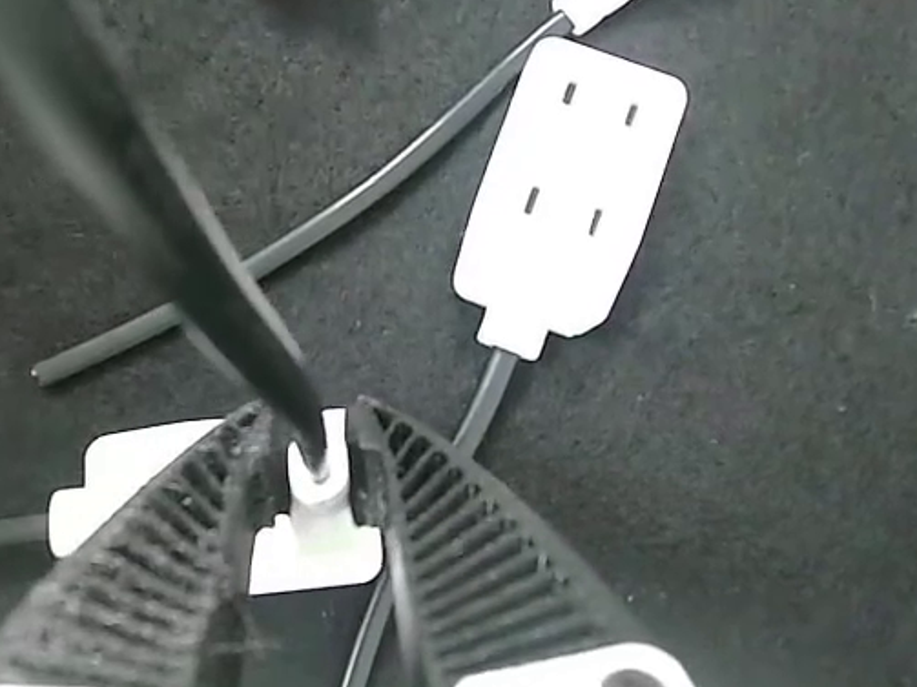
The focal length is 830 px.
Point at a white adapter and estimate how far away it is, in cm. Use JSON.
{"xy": [586, 139], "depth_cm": 14.6}
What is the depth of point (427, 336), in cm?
16.2
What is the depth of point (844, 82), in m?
0.170
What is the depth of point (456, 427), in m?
0.160
